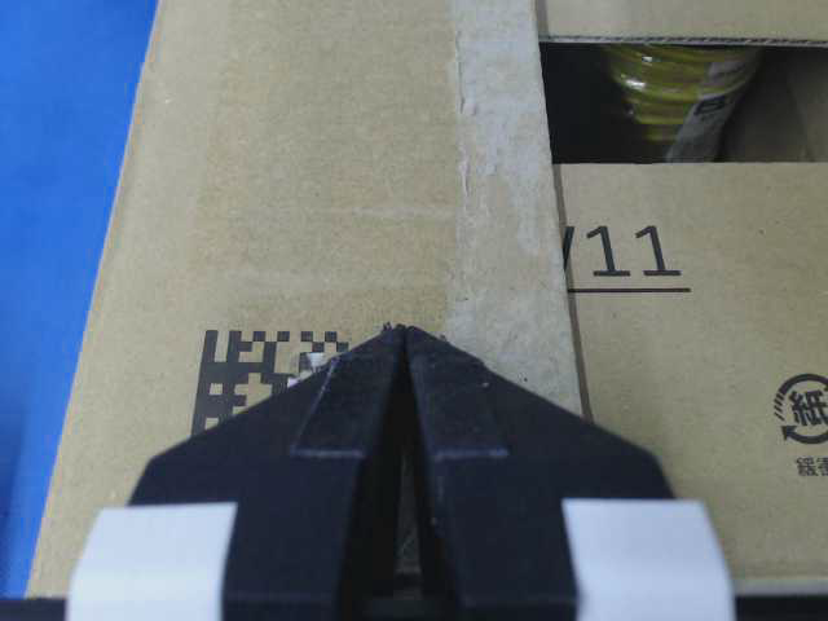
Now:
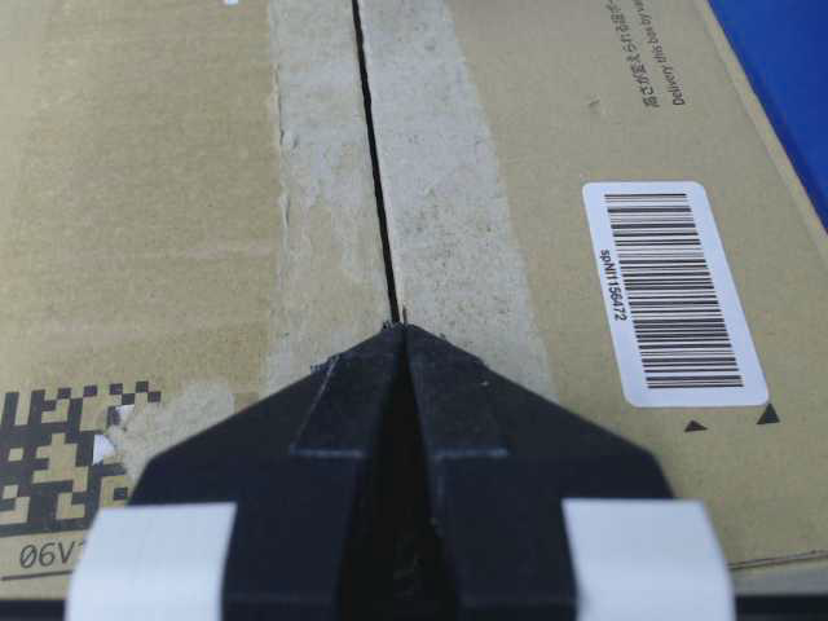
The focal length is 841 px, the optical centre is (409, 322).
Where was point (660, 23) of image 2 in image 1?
out of view
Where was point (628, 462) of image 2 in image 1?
on the gripper
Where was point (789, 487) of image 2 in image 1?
out of view
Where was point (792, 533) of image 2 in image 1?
out of view
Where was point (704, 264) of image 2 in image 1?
out of view
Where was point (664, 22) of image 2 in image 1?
out of view
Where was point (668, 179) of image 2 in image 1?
out of view
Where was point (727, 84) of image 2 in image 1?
out of view
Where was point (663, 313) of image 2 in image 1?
out of view
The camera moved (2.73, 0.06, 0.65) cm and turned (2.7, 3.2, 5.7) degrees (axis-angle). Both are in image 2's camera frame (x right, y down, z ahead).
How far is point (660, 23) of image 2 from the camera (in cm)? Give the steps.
Match in image 1: out of view, so can't triangulate
Depth ≈ 20.3 cm
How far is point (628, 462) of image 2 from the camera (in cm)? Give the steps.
Match in image 1: it moves with the camera, so can't triangulate
Depth ≈ 8.0 cm
